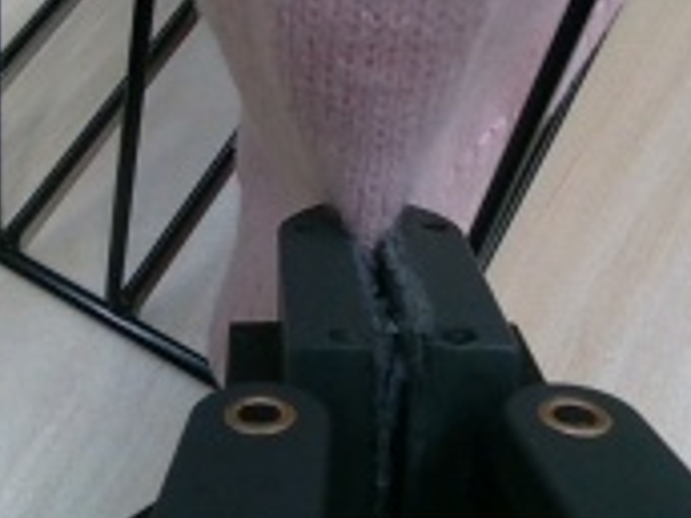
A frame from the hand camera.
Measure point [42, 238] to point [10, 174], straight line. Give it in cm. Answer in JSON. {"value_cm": 2.0}
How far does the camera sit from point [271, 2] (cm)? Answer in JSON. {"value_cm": 8.3}
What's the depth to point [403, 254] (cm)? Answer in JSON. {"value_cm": 9.7}
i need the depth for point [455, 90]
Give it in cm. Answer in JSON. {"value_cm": 9.2}
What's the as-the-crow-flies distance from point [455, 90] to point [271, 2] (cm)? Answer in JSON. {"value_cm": 2.2}
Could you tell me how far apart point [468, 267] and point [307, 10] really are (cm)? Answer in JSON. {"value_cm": 3.2}
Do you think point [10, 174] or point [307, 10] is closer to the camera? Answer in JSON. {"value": "point [307, 10]"}
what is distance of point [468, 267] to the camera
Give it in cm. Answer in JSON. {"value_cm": 9.4}
